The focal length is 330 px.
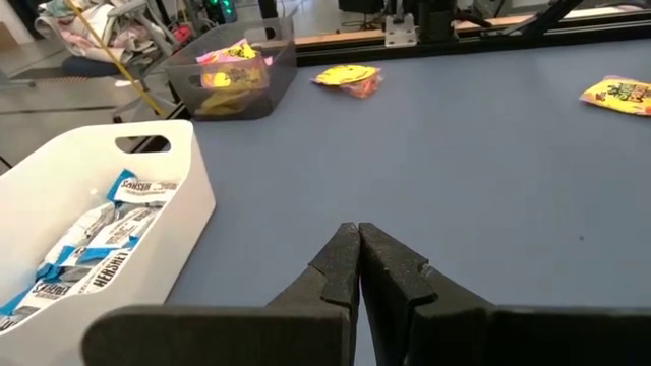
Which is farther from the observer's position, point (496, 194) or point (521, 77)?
point (521, 77)

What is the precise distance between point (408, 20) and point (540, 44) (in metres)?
0.216

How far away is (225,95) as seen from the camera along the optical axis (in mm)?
427

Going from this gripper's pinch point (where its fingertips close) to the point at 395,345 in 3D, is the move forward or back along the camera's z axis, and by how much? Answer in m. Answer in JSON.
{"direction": "back", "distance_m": 0.039}

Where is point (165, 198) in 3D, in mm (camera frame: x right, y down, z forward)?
(-152, 11, 305)

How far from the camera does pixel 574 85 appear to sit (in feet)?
1.300

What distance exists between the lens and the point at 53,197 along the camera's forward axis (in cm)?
28.2

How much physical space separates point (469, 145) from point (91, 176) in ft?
1.227

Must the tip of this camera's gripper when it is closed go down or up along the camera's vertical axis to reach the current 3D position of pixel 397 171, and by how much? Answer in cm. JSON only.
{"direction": "up", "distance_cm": 3.4}

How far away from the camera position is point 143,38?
80.31 inches

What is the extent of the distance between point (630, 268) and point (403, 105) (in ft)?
0.909

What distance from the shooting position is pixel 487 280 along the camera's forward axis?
220mm

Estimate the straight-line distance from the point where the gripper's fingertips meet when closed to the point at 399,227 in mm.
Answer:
164

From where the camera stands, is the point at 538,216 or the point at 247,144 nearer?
the point at 538,216

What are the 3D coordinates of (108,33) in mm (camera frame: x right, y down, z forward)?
(-1272, -888, 1885)

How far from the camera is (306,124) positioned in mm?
414

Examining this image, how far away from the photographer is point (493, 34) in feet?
1.673

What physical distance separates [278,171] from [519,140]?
0.810 ft

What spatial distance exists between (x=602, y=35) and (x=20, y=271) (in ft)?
2.421

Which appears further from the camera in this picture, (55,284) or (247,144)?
(247,144)

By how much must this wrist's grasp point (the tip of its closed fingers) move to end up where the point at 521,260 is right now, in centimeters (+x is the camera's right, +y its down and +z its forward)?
(12.4, 3.3, 11.8)

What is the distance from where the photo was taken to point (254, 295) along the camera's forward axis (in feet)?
0.774

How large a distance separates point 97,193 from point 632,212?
0.460 m

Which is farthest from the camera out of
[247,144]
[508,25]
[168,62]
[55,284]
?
[508,25]

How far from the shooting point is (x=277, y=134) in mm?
404

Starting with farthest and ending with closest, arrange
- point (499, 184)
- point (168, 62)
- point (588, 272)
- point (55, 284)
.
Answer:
point (168, 62), point (499, 184), point (55, 284), point (588, 272)

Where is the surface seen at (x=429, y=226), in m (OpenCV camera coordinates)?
(0.081, 0.032, 0.263)
